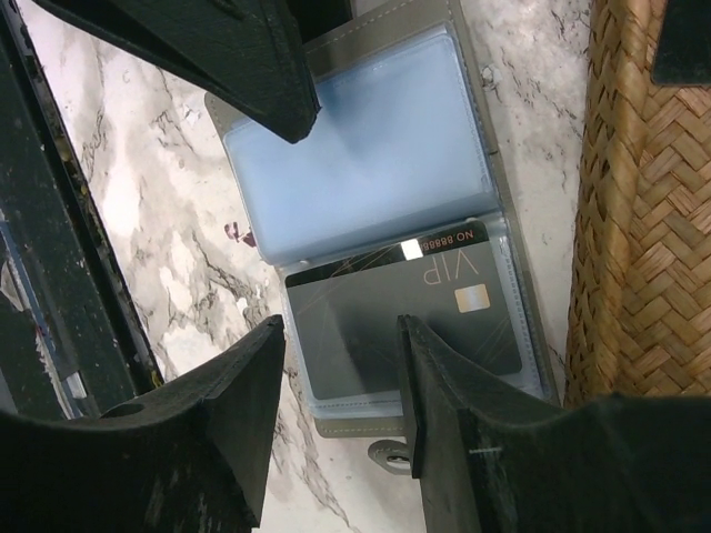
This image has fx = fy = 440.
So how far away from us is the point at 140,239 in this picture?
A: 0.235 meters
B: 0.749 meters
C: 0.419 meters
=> A
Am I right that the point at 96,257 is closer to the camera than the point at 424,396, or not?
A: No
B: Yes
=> A
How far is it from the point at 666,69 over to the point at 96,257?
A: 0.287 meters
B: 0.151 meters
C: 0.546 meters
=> A
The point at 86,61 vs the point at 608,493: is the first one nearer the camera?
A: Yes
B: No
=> B
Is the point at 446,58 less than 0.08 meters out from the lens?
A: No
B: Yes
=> A
